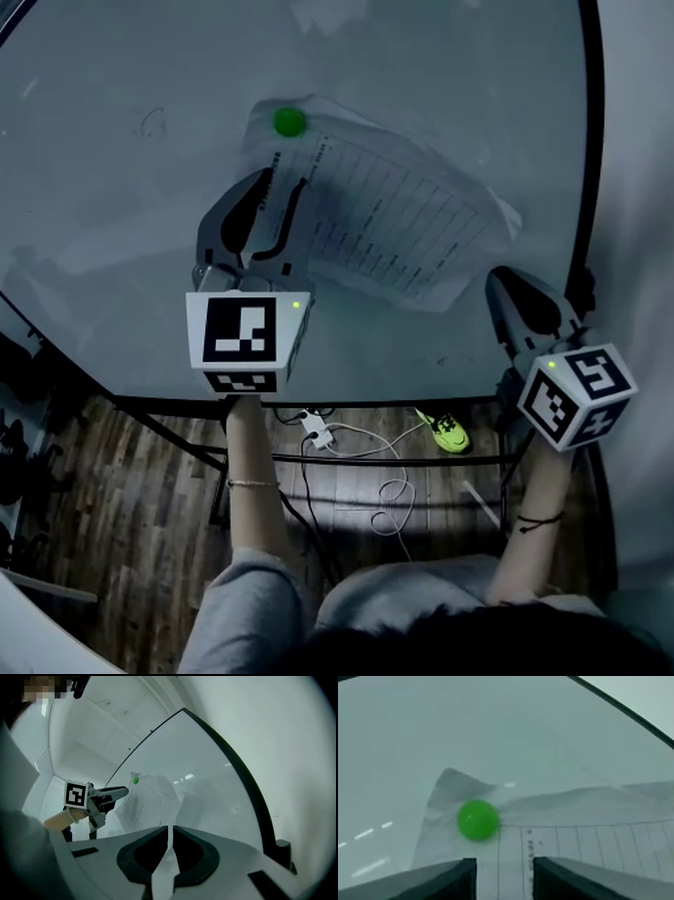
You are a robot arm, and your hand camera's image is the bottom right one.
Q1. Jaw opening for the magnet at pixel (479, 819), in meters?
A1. 0.03 meters

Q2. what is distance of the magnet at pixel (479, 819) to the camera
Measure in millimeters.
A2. 145 millimeters

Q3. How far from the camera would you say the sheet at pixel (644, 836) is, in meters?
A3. 0.15 meters

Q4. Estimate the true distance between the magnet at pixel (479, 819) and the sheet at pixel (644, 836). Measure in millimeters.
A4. 136 millimeters

